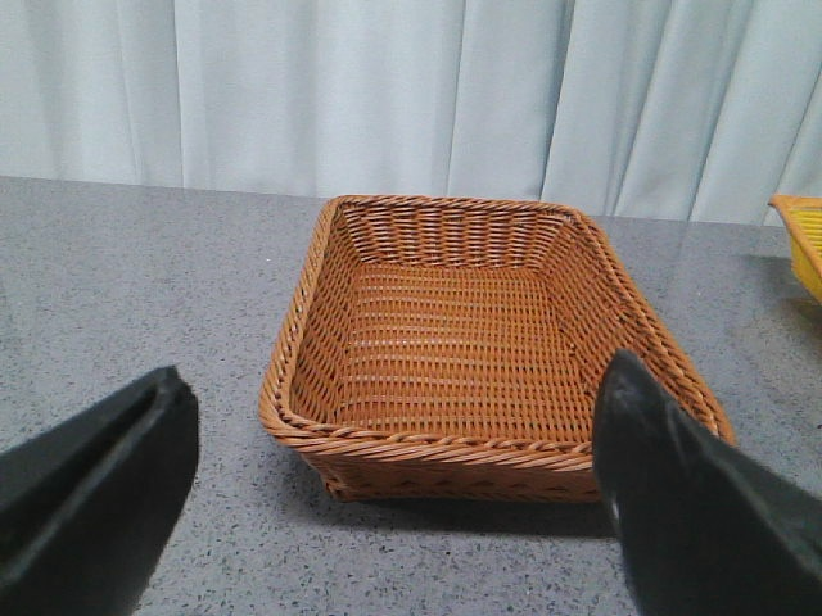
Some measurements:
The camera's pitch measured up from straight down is 60°.
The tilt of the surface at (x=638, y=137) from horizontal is 86°.
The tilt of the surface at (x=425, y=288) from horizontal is 1°.
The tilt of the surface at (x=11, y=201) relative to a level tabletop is 0°.
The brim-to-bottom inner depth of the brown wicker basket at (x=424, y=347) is 0.06 m.
